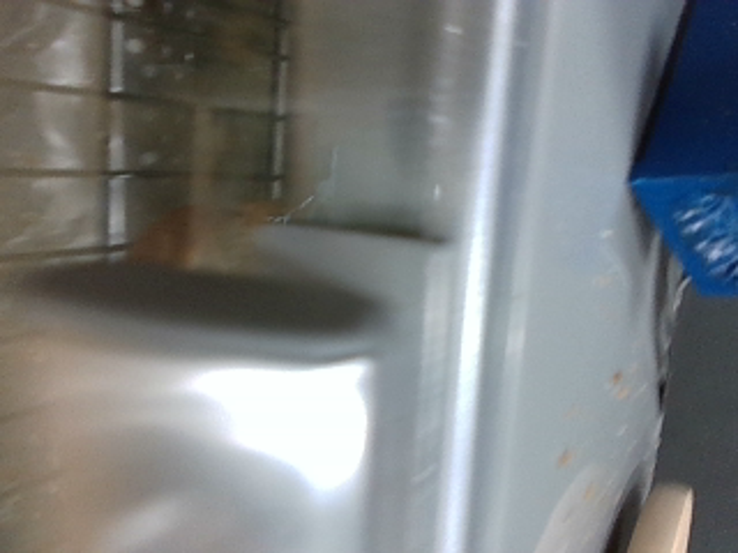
How far into the scene is the spot at (423, 263), counting from the camera? Round it. -> 8 cm
Camera distance of the spot at (358, 203)? Round it. -> 8 cm
Could you estimate how far the spot at (524, 277) is from the camera? Round it. -> 9 cm
Need to know the nearer one: the spot at (480, 346) or the spot at (621, 383). -> the spot at (480, 346)
What is the depth value of the spot at (28, 63)? Round it. -> 21 cm
Distance of the spot at (28, 63) relative to the spot at (621, 383)? Round it. -> 19 cm
Measure the straight-line distance from the spot at (471, 47) to the spot at (358, 203). Round it. -> 2 cm
